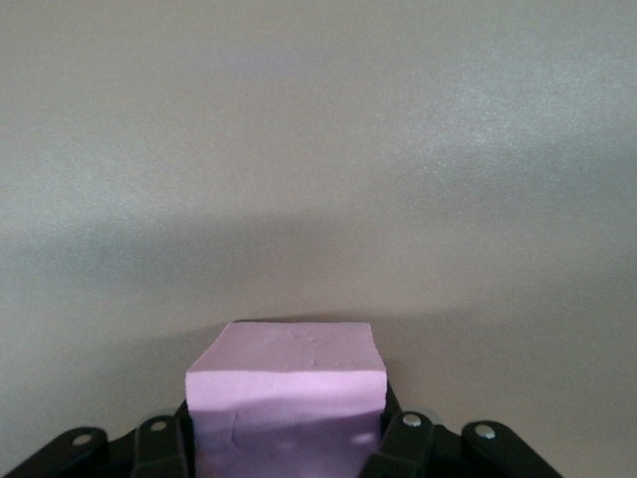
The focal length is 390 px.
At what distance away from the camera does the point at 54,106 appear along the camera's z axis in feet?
0.545

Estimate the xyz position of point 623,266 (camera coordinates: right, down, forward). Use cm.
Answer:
(13.0, 1.1, 16.4)

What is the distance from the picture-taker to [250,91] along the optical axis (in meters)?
0.162

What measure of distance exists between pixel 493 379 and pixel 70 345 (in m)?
0.198

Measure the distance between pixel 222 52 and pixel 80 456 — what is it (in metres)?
0.149

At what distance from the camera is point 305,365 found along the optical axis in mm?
117

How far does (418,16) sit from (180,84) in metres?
0.102

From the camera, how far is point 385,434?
10.6cm

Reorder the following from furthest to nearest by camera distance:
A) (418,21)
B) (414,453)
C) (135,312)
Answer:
(135,312), (418,21), (414,453)

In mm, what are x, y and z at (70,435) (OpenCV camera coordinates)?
(-68, 53, 103)

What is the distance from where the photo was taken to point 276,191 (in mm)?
167

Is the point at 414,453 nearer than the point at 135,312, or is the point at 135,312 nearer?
the point at 414,453

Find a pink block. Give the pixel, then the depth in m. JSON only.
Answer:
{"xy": [287, 397], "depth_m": 0.112}

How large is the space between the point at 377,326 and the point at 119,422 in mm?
134

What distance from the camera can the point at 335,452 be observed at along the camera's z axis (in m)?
0.115

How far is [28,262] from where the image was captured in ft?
0.579

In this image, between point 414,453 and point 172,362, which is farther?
point 172,362

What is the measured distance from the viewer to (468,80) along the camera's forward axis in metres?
0.157
